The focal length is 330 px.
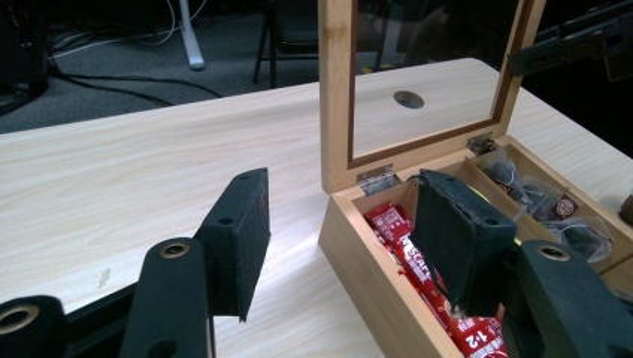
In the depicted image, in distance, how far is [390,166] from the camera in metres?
0.28

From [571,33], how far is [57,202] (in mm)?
506

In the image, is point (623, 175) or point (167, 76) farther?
point (167, 76)

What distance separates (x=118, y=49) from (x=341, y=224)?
1.85m

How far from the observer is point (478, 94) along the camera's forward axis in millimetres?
321

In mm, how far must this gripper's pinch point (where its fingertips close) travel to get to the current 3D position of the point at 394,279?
128

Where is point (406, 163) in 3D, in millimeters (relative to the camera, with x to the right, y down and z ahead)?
(81, -14, 292)

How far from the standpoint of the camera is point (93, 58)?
1.55 m

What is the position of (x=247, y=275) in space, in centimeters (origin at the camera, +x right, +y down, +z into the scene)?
(-1.7, 2.4, 7.9)

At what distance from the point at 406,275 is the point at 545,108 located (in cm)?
49.1

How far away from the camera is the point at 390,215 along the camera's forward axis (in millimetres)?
279

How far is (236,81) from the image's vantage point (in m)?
1.59

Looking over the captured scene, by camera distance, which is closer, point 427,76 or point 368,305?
point 368,305

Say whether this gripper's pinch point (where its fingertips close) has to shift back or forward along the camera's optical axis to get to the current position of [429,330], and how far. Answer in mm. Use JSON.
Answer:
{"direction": "forward", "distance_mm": 84}

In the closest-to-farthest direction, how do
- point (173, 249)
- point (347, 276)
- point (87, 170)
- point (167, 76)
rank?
1. point (173, 249)
2. point (347, 276)
3. point (87, 170)
4. point (167, 76)

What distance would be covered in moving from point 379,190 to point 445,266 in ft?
0.62

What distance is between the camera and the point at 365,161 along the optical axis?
26.8 centimetres

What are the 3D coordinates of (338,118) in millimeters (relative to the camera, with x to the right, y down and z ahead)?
(16, -44, 237)

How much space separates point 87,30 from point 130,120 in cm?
180.7

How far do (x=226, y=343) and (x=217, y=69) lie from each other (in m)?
1.61

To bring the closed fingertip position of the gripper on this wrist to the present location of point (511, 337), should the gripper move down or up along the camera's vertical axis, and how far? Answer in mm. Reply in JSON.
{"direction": "down", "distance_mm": 26}

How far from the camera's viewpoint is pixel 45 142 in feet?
1.16

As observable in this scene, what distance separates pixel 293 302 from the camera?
0.27m

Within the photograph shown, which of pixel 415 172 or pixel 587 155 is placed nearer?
pixel 415 172

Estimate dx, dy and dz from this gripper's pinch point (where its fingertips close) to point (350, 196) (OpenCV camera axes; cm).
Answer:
(1.7, 0.6, 14.8)

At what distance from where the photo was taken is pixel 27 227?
285mm

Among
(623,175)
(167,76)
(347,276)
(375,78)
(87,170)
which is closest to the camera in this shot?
(375,78)
